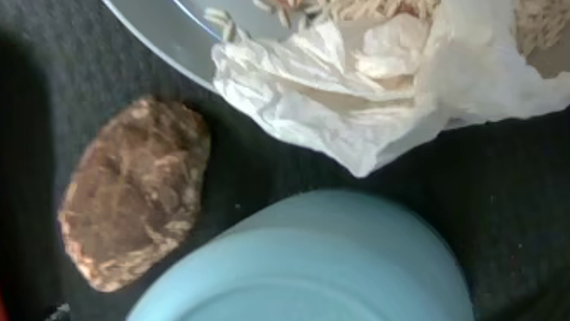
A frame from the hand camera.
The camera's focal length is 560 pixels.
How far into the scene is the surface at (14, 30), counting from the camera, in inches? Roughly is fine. 7 inches
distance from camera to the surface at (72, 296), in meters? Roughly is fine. 0.18 meters
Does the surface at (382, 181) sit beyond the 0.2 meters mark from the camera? no
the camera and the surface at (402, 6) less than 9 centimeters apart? no
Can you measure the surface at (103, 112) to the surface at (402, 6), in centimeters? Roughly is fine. 9 centimeters
